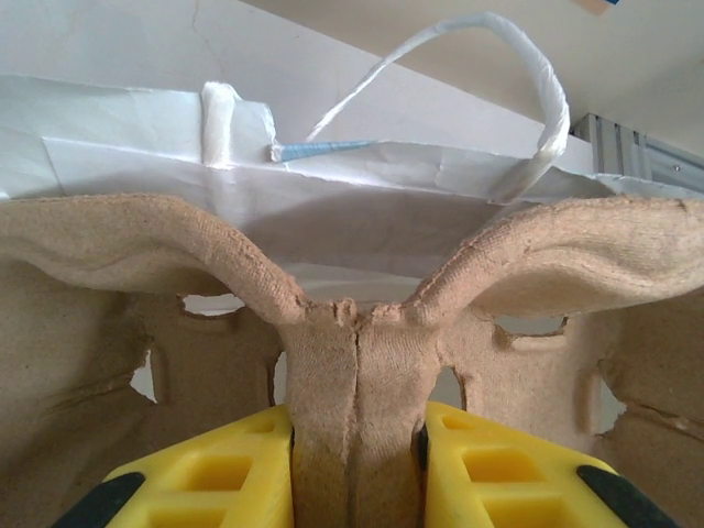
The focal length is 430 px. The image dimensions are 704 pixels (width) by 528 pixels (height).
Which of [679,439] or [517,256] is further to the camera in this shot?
[679,439]

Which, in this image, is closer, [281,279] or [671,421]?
[281,279]

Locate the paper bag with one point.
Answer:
(132, 132)

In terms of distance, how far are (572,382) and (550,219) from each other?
0.221 feet

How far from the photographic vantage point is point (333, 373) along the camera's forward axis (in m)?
0.07

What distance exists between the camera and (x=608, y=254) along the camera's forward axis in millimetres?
78

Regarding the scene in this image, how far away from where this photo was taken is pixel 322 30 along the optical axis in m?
0.53

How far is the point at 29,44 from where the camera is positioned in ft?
1.27

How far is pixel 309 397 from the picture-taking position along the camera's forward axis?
0.244ft

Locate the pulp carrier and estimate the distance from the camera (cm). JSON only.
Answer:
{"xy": [110, 264], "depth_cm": 8.8}

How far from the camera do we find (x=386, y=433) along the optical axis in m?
0.07

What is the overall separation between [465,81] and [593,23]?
0.499 feet

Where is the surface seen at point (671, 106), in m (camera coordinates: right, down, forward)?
(0.404, -0.199, 0.542)

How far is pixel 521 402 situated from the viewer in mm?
113

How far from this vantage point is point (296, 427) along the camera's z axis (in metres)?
0.07

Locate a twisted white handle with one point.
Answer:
[551, 101]

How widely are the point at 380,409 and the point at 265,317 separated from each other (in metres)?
0.03

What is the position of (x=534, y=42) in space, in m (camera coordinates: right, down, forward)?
(0.212, -0.259, 0.501)

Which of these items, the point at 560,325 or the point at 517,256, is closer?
the point at 517,256

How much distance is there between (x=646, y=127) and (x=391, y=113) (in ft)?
1.21
